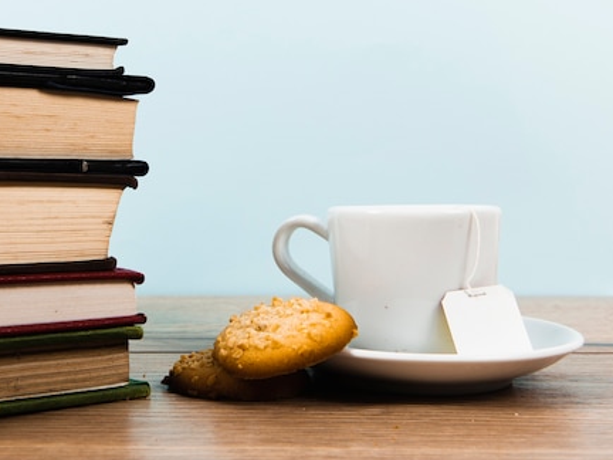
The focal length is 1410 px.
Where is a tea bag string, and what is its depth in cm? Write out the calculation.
Position in the image: (476, 254)
Opposite edges: (470, 294), (477, 213)
Apparent size = √((477 - 470)² + (294 - 213)²) = 81 px
Physical size ≈ 4.0 cm
Distance from the camera = focal length · physical size / apparent size = 1410 · 4.0 / 81 = 69.6 cm
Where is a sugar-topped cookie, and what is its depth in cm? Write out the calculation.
Position in the image: (224, 384)
Opposite edges: (163, 378), (304, 389)
Apparent size = √((304 - 163)² + (389 - 378)²) = 141 px
Physical size ≈ 6.7 cm
Distance from the camera = focal length · physical size / apparent size = 1410 · 6.7 / 141 = 67.0 cm
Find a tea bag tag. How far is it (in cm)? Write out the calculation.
Position in the image: (486, 321)
Opposite edges: (442, 300), (532, 347)
Apparent size = √((532 - 442)² + (347 - 300)²) = 102 px
Physical size ≈ 5.0 cm
Distance from the camera = focal length · physical size / apparent size = 1410 · 5.0 / 102 = 69.1 cm
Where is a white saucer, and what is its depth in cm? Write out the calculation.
Position in the image: (454, 365)
Opposite edges: (321, 371), (582, 342)
Apparent size = √((582 - 321)² + (371 - 342)²) = 263 px
Physical size ≈ 12.3 cm
Distance from the camera = focal length · physical size / apparent size = 1410 · 12.3 / 263 = 65.9 cm
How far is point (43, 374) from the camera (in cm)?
64.8
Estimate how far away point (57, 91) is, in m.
0.644
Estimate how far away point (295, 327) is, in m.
0.653
